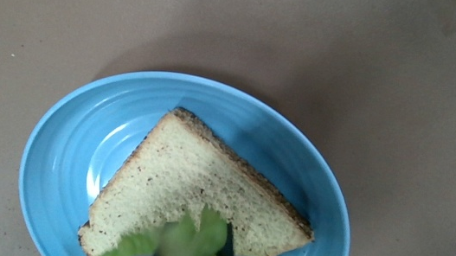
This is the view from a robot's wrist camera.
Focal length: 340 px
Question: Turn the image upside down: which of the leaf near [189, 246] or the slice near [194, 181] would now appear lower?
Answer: the slice

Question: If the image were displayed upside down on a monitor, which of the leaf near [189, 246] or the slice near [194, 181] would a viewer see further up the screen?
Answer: the leaf

